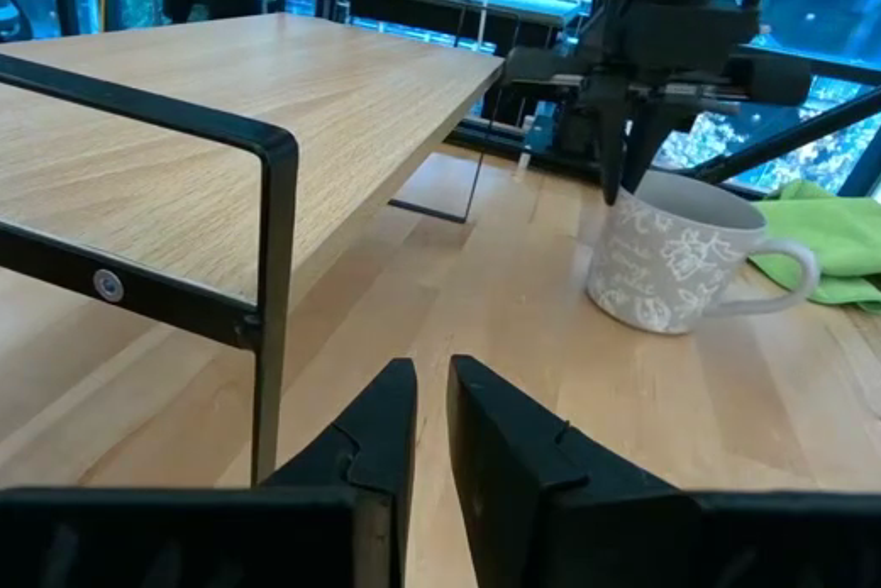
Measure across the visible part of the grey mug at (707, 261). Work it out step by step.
Physical span ≈ 11.3 cm
Edges: (684, 332), (730, 193)
Span in the image = √((730 - 684)² + (332 - 193)²) = 146 px
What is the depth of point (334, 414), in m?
0.304
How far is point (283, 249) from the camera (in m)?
0.110
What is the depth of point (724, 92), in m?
0.360
